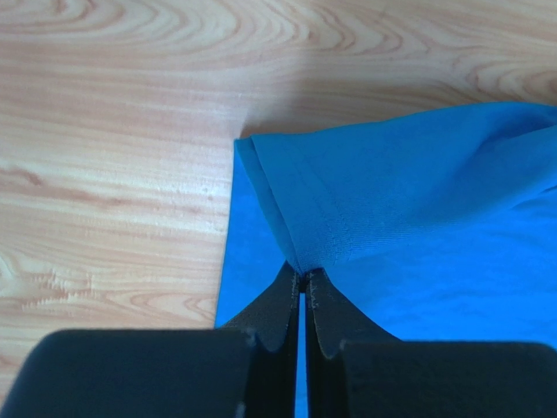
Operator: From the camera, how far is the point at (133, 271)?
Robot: 0.30 meters
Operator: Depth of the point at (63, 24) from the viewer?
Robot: 0.24 meters
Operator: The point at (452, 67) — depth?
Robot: 0.23 meters
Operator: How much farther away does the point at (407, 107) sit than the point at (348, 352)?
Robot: 0.21 meters
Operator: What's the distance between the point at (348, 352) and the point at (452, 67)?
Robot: 0.25 meters
